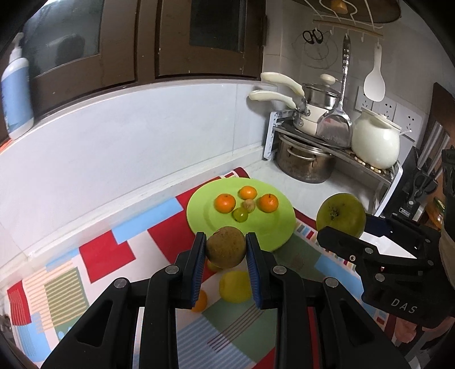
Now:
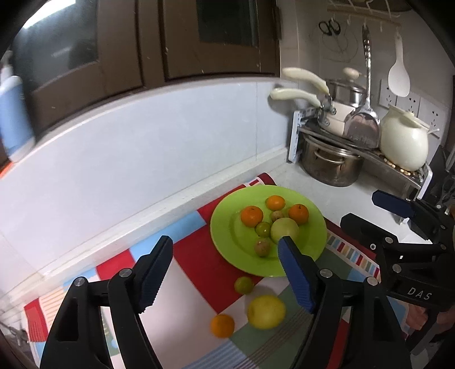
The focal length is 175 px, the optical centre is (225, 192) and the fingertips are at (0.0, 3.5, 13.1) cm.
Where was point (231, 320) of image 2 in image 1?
[204, 295]
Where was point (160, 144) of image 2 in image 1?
[147, 134]
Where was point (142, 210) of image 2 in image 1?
[126, 194]
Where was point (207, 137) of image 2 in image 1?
[189, 131]
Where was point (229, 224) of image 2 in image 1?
[204, 210]
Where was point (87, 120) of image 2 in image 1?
[85, 106]
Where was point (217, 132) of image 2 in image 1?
[199, 127]
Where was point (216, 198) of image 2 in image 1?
[193, 187]
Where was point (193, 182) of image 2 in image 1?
[174, 170]
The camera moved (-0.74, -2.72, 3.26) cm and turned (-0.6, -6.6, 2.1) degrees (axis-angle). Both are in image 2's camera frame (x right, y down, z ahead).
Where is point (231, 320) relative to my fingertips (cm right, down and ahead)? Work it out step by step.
Match in image 1: (204, 295)
Lens distortion: too large to triangulate
Estimated depth ≈ 18.1 cm
Right of the camera ≈ 0.8 cm
Down from the camera ≈ 16.4 cm
Offset = (right, down, depth) - fingertips = (0.8, 16.4, 18.1) - (0.0, 3.5, 13.1) = (0.8, 12.9, 5.0) cm
Between the fingers? no
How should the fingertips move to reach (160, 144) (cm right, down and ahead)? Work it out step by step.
Match in image 1: (147, 134)
Lens distortion: too large to triangulate
Estimated depth ≈ 26.1 cm
Right of the camera ≈ -10.4 cm
Down from the camera ≈ -7.8 cm
Offset = (right, down, depth) - fingertips = (-10.4, -7.8, 26.1) - (0.0, 3.5, 13.1) = (-10.4, -11.3, 13.0) cm
Between the fingers? no
